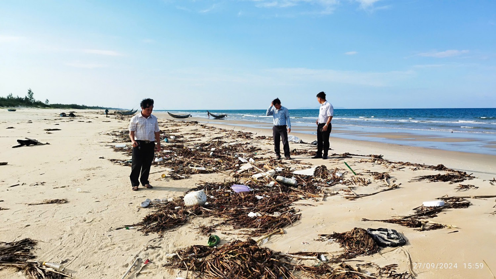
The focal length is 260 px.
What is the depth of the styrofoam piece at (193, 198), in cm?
413.3
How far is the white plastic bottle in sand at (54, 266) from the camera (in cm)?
249.4
